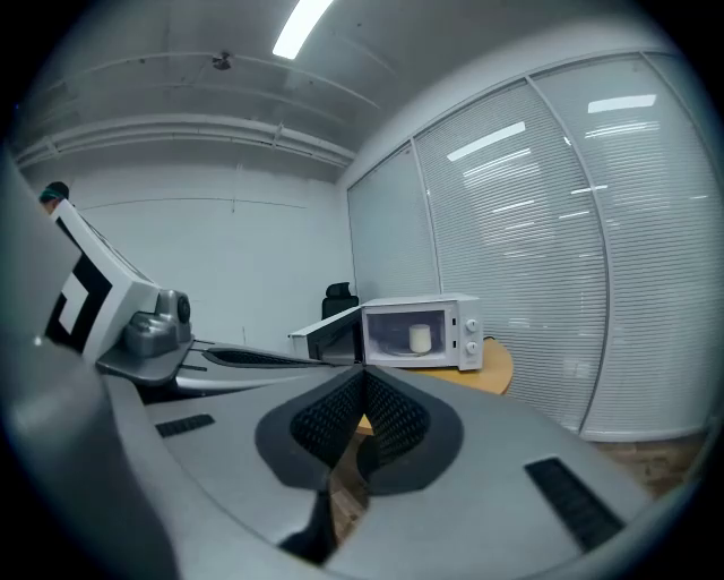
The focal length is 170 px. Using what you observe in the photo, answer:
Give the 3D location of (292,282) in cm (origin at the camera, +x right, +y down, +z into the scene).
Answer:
(-85.1, -5.4, 193.1)

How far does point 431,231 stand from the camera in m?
1.256

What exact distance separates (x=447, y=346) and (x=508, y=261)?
0.753m

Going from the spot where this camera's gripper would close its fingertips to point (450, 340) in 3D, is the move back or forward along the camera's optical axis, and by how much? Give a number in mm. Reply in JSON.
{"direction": "forward", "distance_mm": 448}

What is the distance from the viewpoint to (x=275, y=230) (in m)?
1.851

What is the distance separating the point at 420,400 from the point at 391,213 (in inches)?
67.58

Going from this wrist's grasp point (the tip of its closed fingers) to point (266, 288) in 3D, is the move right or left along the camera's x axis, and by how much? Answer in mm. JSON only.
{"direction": "left", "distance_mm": 1089}

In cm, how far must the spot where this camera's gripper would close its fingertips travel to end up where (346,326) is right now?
37.4

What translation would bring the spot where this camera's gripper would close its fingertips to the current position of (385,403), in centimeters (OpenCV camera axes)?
(1.8, 1.2, -2.3)

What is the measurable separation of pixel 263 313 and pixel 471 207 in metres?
2.155

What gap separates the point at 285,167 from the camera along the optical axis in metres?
1.931

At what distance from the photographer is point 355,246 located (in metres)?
2.101

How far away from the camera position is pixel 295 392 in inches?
2.81

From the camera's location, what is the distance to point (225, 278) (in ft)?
4.968

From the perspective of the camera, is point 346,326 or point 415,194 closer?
point 346,326

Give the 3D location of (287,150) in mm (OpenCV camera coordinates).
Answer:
(-922, -1653, 1633)

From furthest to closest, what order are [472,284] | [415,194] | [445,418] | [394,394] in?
[415,194] → [472,284] → [394,394] → [445,418]

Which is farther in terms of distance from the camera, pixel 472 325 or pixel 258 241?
pixel 258 241

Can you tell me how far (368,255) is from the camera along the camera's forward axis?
192.4cm

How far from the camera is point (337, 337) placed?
415 millimetres

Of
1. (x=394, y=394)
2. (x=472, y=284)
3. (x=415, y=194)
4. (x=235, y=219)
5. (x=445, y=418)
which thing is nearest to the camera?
(x=445, y=418)

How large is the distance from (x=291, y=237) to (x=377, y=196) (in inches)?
44.20

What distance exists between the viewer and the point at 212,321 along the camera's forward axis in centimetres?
140.3

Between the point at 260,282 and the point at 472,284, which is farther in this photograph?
the point at 260,282

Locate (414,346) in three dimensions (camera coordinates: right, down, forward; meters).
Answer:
(0.196, 0.230, 0.634)

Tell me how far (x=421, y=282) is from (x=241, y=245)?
6.239 feet

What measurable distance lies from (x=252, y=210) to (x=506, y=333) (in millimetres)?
2650
